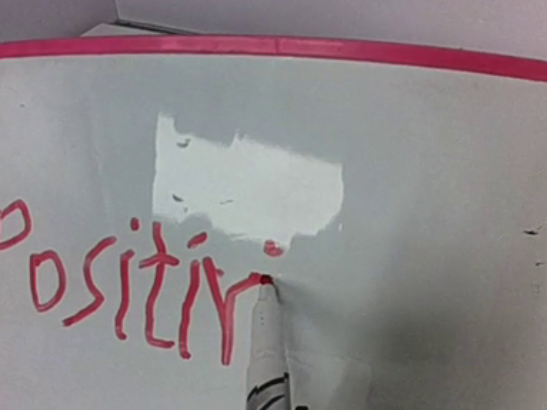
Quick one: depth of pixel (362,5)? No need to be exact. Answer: Approximately 58 centimetres.
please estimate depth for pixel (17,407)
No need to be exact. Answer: Approximately 17 centimetres.
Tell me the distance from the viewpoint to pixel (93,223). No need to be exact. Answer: Approximately 15 centimetres.
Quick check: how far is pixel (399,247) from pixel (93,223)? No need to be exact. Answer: Approximately 9 centimetres.
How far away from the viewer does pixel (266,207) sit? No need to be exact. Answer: Approximately 14 centimetres.
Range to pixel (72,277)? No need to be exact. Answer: Approximately 15 centimetres.
